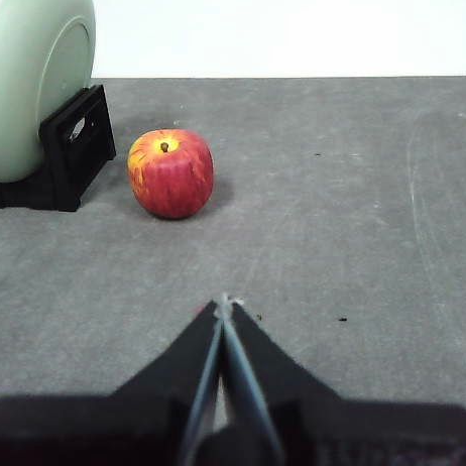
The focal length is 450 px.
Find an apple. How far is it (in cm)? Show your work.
Position in the image: (169, 160)
Edge pixels: (170, 129), (170, 218)
Apparent span = 218 - 129 = 89 px
Real span ≈ 7.4 cm
Depth = focal length * real span / apparent span = 450 * 7.4 / 89 = 37.4 cm
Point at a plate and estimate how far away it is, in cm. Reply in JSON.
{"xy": [36, 57], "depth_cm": 32.9}
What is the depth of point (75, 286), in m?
0.32
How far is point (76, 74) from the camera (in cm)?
41.6
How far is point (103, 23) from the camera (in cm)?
69.4
